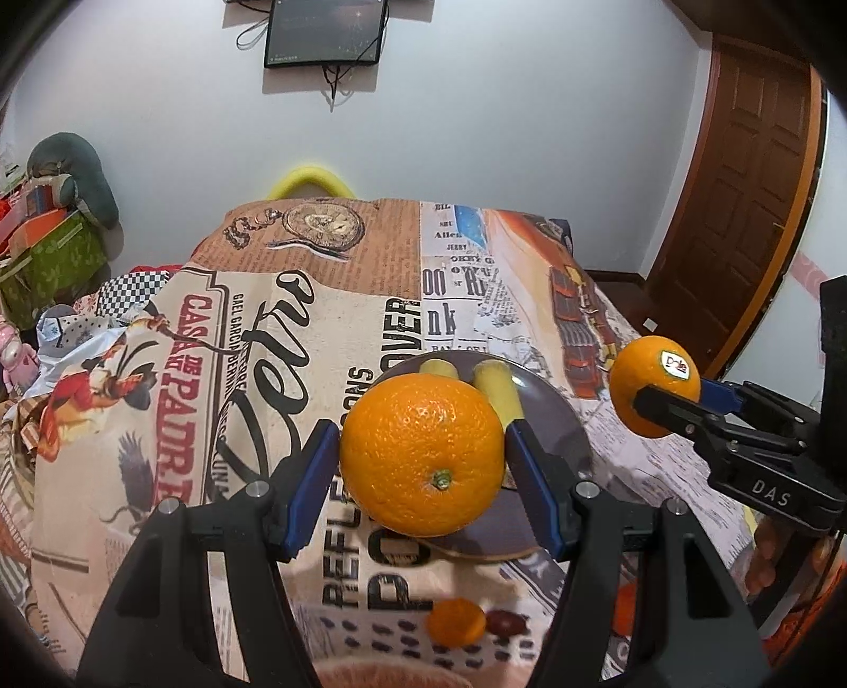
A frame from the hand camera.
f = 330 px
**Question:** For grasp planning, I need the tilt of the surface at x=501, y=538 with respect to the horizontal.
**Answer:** 29°.

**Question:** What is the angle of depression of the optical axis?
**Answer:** 41°.

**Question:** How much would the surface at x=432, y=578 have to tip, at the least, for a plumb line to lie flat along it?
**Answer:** 90°.

